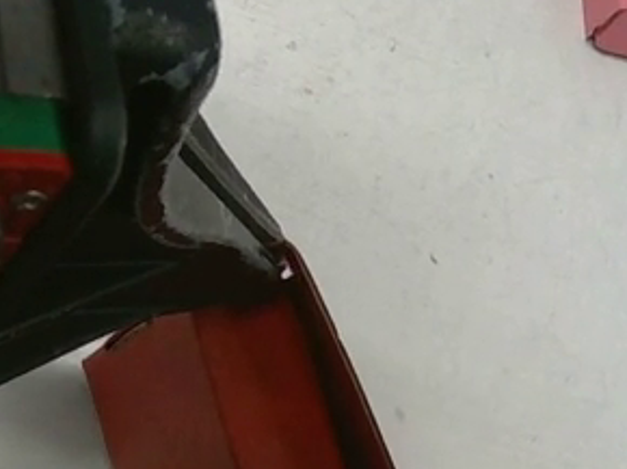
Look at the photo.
The surface at (327, 271) to the surface at (316, 441), how far? Answer: approx 9.9 centimeters
From where this photo was taken, how far away is the surface at (623, 78)? Answer: Approximately 32.2 centimeters.
Tell me how far into the scene the surface at (472, 219) sits, measured from the camera. Answer: 28.6 centimeters or so.
How much is the distance from the surface at (353, 145) to the surface at (623, 78)? Answer: Close to 11.6 centimeters.
From where this photo was taken, how far away is the surface at (327, 271)? Answer: Approximately 26.5 centimeters.
Is the surface at (316, 441) or the surface at (312, 210) the nearer one? Answer: It looks like the surface at (316, 441) is nearer.
What's the camera's distance to the surface at (353, 145)? Answer: 28.0 centimeters from the camera.
the camera and the surface at (344, 420) less than 30 centimeters apart? Return a boolean. Answer: true
